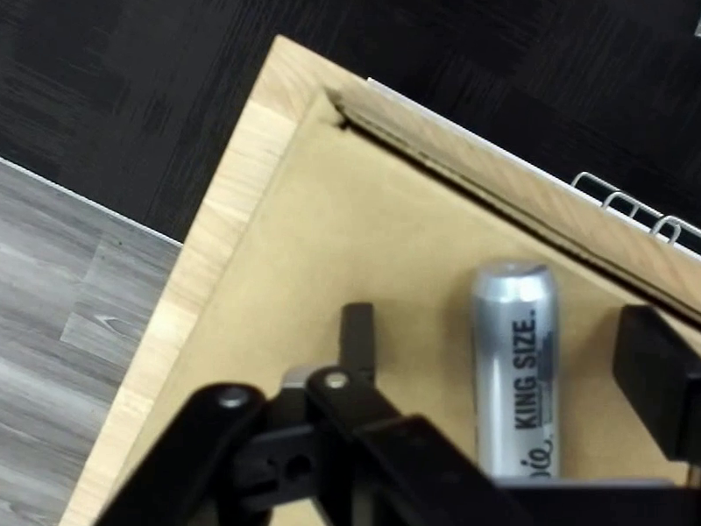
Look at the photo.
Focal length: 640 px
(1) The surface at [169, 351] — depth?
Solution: About 10.2 inches from the camera.
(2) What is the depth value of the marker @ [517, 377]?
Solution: The camera is 5.9 inches from the marker @ [517, 377].
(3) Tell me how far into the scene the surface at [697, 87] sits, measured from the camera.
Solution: 42.3 inches.
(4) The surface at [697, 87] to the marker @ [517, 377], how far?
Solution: Somewhere around 44.3 inches.
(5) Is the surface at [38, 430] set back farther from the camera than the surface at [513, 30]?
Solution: Yes
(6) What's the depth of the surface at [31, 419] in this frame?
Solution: It's 50.1 inches away.
